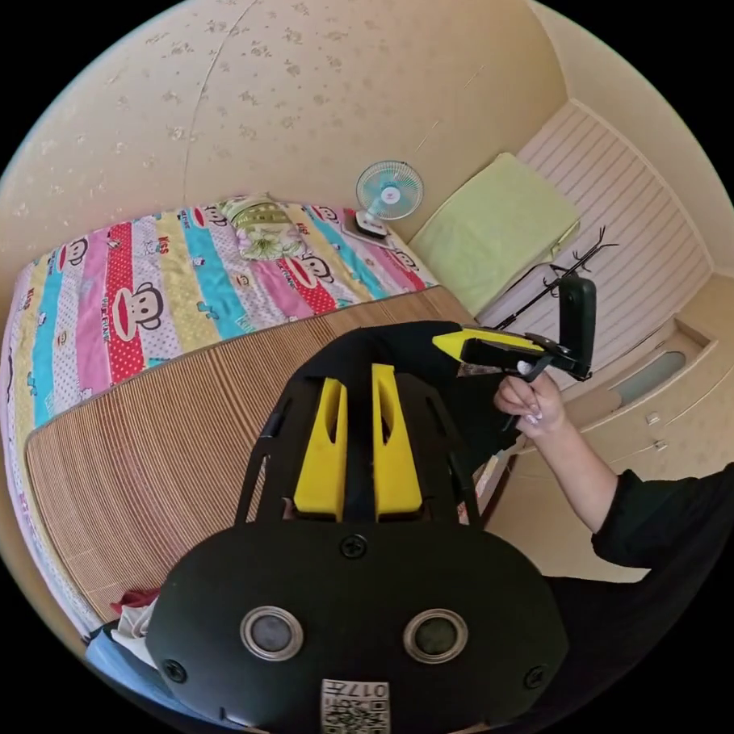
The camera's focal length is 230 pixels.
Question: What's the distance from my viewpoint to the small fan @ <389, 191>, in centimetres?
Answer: About 100.9 centimetres.

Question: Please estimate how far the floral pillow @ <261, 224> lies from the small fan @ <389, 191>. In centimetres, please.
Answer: Around 69.7 centimetres, point to point.

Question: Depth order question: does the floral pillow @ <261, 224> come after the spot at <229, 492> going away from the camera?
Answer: Yes.

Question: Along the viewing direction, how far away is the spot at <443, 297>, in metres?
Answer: Depth: 1.213 metres.

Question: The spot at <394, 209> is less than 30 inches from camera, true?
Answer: No.

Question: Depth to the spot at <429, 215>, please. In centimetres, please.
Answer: About 179.9 centimetres from the camera.

